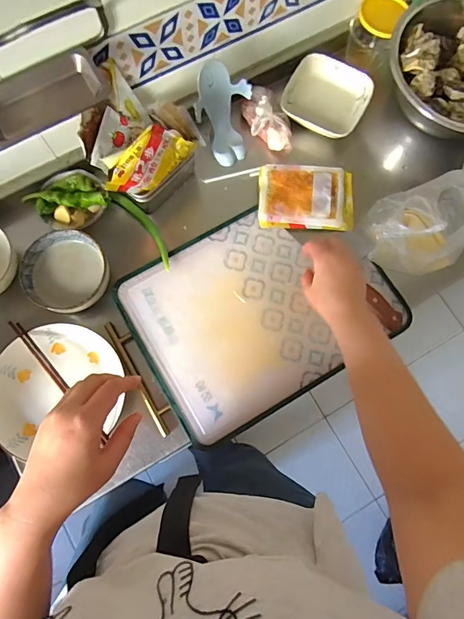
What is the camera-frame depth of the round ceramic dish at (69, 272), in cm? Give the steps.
Opposite edges: (18, 272), (109, 272)
Real span across the line of sight ≈ 14.0 cm
Span in pixels = 109 − 18 = 91 px
Focal length ≈ 400 px
Depth = focal length × real span / span in pixels = 400 × 14.0 / 91 = 61.5 cm
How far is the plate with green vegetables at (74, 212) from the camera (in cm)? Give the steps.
Opposite edges: (22, 201), (106, 202)
Real span across the line of sight ≈ 13.6 cm
Span in pixels = √((106 − 22)² + (202 − 201)²) = 84 px
Depth = focal length × real span / span in pixels = 400 × 13.6 / 84 = 64.8 cm
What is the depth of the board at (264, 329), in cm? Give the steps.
Opposite edges: (164, 395), (379, 266)
Real span across the line of sight ≈ 40.0 cm
Span in pixels = √((379 − 164)² + (395 − 266)²) = 251 px
Depth = focal length × real span / span in pixels = 400 × 40.0 / 251 = 63.7 cm
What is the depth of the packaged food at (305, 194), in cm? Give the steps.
Opposite edges: (258, 195), (353, 199)
Real span across the line of sight ≈ 15.8 cm
Span in pixels = √((353 − 258)² + (199 − 195)²) = 95 px
Depth = focal length × real span / span in pixels = 400 × 15.8 / 95 = 66.5 cm
